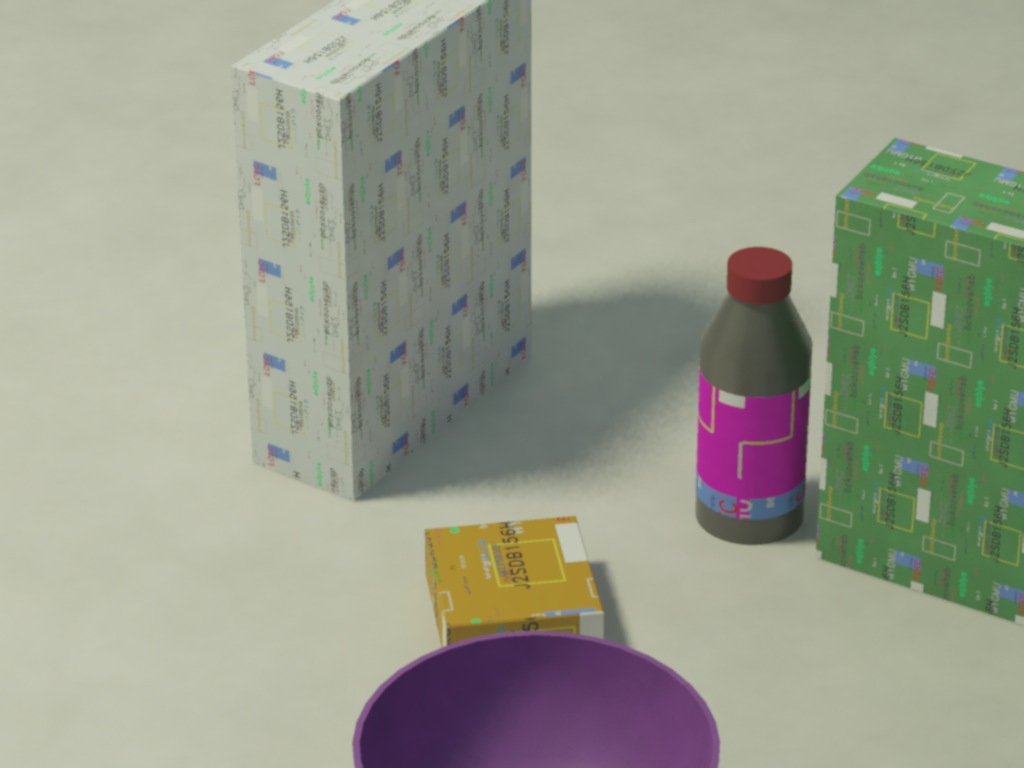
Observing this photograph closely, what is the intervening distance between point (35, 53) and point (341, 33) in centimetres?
50.8

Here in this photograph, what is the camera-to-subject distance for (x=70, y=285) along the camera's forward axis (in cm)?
180.3

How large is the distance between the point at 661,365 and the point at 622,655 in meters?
0.332

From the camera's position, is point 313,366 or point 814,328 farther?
point 814,328

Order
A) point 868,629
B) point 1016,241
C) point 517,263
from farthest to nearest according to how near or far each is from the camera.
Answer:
1. point 517,263
2. point 868,629
3. point 1016,241

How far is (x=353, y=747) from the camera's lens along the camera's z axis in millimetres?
1372

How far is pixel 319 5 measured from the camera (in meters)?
2.083

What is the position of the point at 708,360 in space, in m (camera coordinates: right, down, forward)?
(0.091, -0.011, 1.561)

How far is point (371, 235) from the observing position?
1571 millimetres

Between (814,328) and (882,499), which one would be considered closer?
(882,499)

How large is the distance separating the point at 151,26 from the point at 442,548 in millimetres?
616

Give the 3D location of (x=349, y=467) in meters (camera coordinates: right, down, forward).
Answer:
(-0.078, 0.040, 1.622)

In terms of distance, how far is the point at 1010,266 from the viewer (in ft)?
4.774

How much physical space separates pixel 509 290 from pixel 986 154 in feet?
1.181

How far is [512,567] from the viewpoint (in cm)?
154.0

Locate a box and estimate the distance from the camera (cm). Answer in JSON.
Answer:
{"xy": [382, 228], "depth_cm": 157.8}

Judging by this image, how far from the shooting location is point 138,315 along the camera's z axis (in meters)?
1.777

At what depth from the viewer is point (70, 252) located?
1832mm
